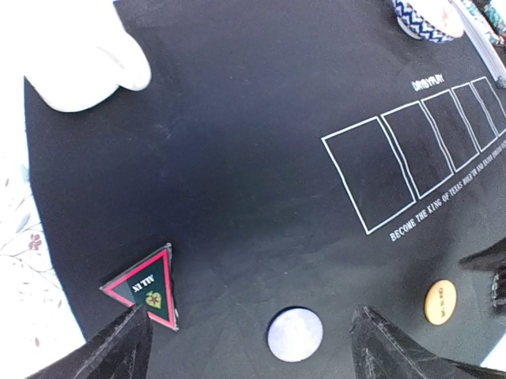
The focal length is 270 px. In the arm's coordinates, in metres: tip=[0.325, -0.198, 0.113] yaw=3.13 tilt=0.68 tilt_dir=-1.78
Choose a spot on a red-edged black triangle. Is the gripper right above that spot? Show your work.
Red-edged black triangle: at (145, 283)
Where the gripper would land: (229, 283)
Error right in the picture: about -0.065 m
Error up in the picture: about -0.002 m
Picture right, in the arm's axes = (cos(yaw), sin(yaw)) = (cos(3.13), sin(3.13)) = (-1.000, 0.012)
Picture up, in the arm's axes = (-sin(yaw), cos(yaw)) = (-0.012, -1.000)
Move = error right * picture right + error up * picture up = -0.065 * (-1.000, 0.012) + (-0.002) * (-0.012, -1.000) = (0.065, 0.001) m
Target = tip + move = (0.325, -0.198) + (0.065, 0.001) = (0.390, -0.197) m
Distance to move = sqrt(0.065^2 + 0.001^2) = 0.065 m
Lined up (within 0.02 m)? 0.065 >= 0.02, so no
